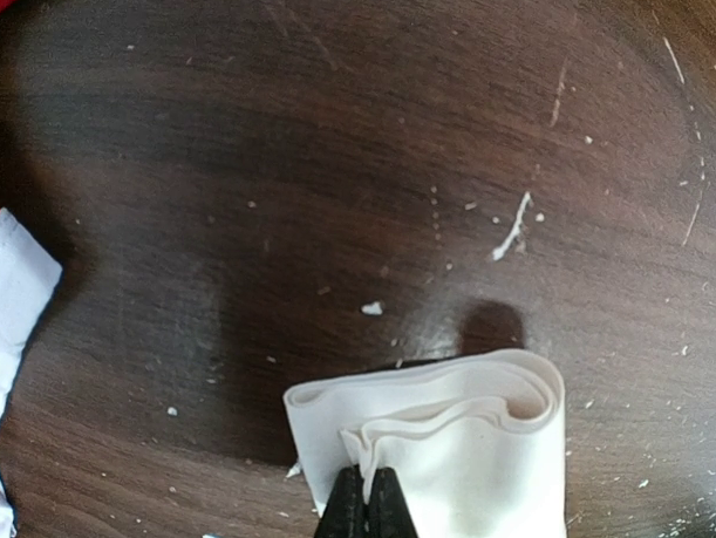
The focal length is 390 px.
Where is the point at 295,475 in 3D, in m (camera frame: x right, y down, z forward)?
(-0.017, 0.057, 0.098)

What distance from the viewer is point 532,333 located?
87 mm

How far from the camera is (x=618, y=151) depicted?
2.90 inches

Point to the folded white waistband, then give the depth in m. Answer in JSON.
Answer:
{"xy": [470, 448], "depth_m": 0.088}

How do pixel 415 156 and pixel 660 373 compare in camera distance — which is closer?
pixel 415 156

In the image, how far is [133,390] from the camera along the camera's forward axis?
8.6 centimetres

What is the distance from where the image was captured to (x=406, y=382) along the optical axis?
0.087 metres

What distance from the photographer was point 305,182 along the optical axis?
2.87 inches

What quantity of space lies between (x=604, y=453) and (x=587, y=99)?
11.1 cm

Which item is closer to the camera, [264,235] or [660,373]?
[264,235]

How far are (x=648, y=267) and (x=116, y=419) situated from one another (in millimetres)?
148

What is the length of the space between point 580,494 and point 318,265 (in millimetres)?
128

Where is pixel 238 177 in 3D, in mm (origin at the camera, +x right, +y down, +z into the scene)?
(-23, -18, 72)

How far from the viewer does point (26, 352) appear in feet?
0.264

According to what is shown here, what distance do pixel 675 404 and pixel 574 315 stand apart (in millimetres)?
72

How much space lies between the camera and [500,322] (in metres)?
0.086

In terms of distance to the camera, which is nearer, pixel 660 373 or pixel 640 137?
pixel 640 137

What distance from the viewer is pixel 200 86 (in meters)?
0.065
